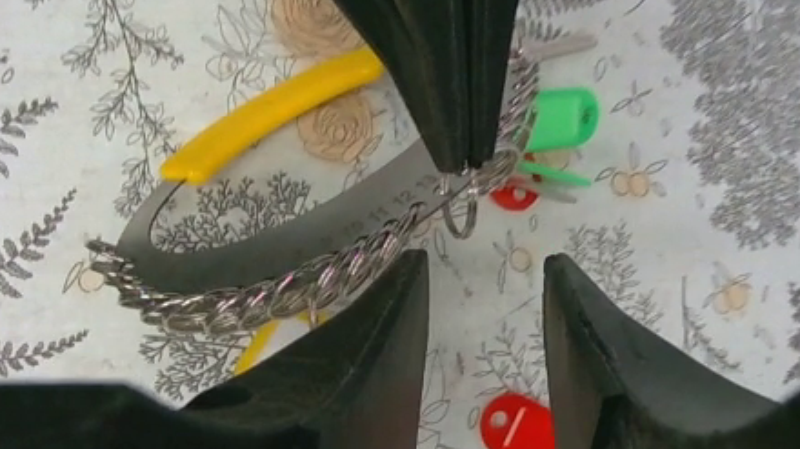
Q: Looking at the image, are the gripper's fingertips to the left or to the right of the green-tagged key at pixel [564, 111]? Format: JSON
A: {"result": "left"}
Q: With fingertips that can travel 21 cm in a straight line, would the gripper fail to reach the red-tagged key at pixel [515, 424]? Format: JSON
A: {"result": false}
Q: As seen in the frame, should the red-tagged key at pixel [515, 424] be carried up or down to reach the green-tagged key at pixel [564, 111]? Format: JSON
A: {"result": "up"}
